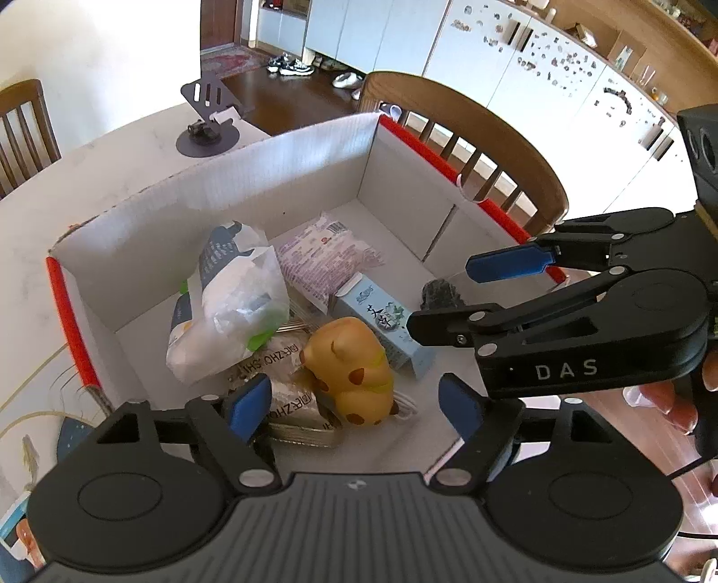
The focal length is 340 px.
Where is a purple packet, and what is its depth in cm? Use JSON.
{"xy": [320, 260], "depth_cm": 24.4}
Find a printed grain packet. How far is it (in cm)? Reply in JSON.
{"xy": [286, 391], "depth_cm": 19.7}
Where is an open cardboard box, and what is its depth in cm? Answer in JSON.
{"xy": [286, 169], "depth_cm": 24.4}
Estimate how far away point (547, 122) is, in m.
1.274
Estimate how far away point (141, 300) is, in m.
0.224
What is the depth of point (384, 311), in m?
0.249
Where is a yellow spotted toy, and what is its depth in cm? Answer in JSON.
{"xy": [354, 358], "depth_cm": 19.4}
